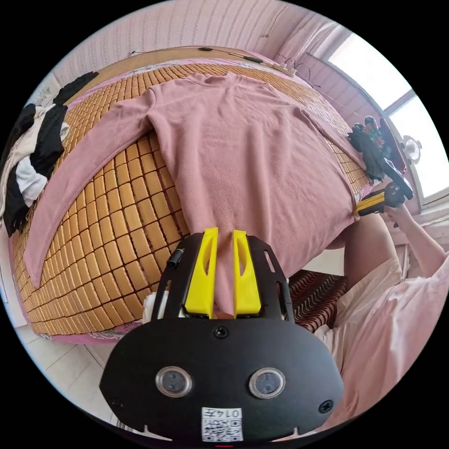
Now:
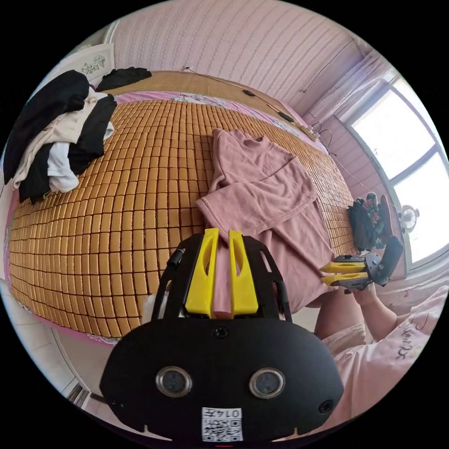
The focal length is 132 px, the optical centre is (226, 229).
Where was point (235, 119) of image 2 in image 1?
[193, 69]
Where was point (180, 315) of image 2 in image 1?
on the gripper
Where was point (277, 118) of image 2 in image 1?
[243, 61]
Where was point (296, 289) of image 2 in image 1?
[314, 220]
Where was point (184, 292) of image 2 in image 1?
on the gripper
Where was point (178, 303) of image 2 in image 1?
on the gripper
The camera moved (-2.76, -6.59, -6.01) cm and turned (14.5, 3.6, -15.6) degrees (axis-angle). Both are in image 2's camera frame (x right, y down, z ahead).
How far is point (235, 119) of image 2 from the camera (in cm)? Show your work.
Match in image 1: (193, 69)
Lens distortion: too large to triangulate
Depth by eye ≈ 46.9 cm
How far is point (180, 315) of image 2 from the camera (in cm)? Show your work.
Match in image 1: it moves with the camera, so can't triangulate
Depth by eye ≈ 5.6 cm
